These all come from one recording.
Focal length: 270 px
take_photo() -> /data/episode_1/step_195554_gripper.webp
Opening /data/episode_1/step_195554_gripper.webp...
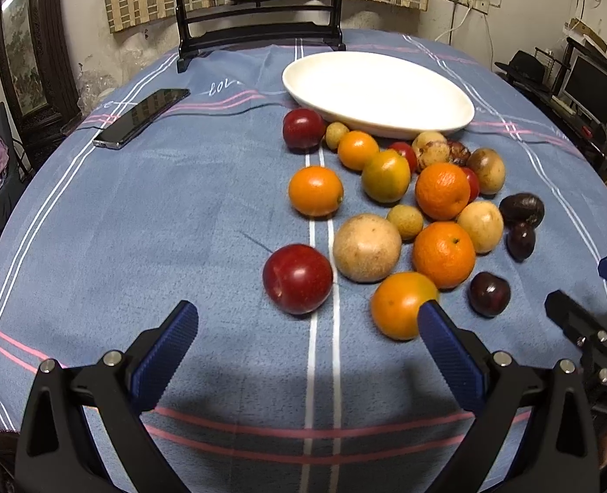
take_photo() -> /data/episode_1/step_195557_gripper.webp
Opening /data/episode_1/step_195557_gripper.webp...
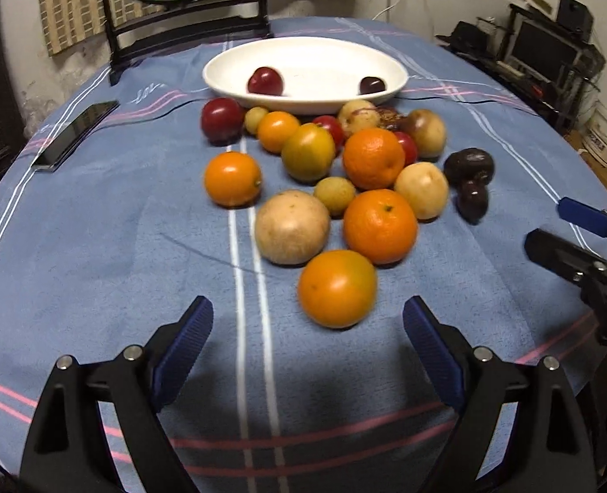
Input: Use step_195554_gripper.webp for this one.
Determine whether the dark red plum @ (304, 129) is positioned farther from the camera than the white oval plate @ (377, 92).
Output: No
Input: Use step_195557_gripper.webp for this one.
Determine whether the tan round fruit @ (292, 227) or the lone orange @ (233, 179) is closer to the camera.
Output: The tan round fruit
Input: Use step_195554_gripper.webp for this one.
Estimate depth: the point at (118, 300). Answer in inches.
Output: 6.1 inches
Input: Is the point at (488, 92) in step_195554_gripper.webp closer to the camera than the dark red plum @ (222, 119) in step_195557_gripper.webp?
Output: No
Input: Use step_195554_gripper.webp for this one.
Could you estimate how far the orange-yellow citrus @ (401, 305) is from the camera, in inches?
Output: 5.0 inches
